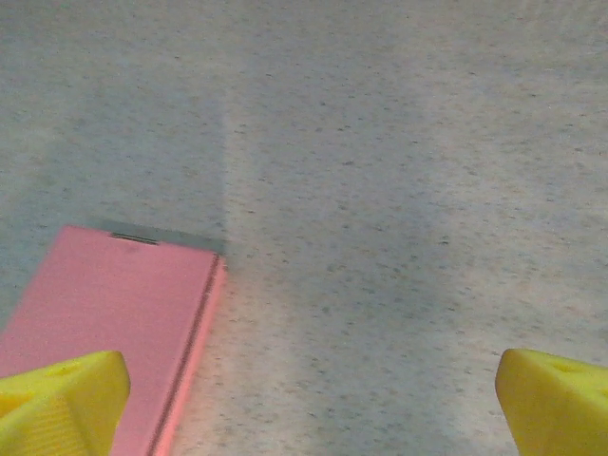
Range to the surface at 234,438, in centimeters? ~23.1 cm
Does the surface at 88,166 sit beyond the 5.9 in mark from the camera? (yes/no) yes
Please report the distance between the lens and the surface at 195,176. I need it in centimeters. ~32.8 cm
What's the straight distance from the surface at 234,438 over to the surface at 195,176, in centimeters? ~21.0 cm
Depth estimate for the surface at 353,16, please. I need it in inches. ~16.1 in
